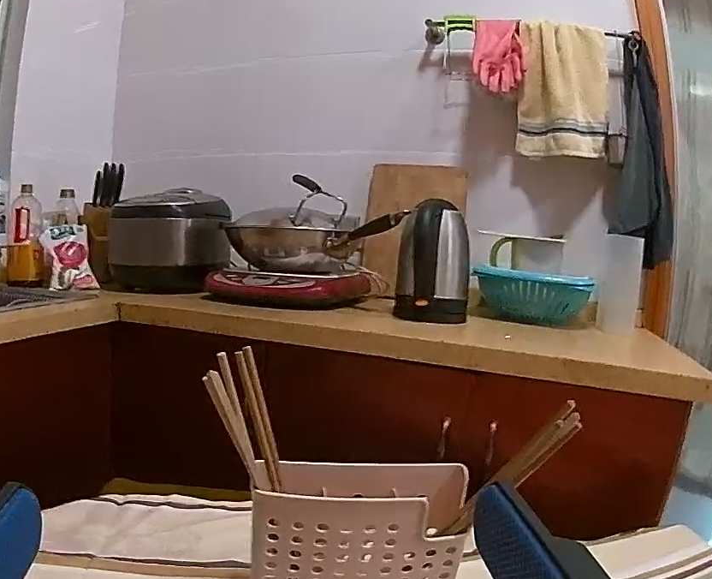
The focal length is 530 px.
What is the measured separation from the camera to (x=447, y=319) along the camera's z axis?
983mm

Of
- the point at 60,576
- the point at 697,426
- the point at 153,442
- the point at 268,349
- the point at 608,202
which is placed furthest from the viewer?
the point at 697,426

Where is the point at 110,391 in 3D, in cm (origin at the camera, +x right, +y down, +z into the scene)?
(-50.5, 20.9, 99.6)

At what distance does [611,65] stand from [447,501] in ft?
3.99

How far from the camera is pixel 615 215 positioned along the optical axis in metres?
1.15

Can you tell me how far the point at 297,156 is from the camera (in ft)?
4.84

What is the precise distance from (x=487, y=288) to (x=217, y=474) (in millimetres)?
673

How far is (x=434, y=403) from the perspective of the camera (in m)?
0.82

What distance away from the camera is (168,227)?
3.699 ft

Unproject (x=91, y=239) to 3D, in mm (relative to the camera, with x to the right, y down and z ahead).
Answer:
(-687, -144, 1260)

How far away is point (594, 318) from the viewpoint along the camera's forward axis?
118.6cm

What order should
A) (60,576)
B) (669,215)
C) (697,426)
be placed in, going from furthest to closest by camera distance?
(697,426) > (669,215) > (60,576)

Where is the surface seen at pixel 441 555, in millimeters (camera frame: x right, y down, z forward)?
(78, 215, 394)

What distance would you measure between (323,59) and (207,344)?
93.1 cm

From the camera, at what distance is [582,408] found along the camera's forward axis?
0.76m

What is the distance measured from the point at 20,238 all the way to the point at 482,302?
1172 millimetres

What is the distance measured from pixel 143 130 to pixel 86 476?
1187 mm

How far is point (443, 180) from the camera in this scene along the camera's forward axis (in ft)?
4.37

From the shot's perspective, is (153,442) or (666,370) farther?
(153,442)

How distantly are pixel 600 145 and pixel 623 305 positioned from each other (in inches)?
15.63

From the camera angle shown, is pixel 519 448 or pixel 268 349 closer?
pixel 519 448

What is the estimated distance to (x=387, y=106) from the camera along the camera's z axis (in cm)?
139.1

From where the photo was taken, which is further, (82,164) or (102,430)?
(82,164)
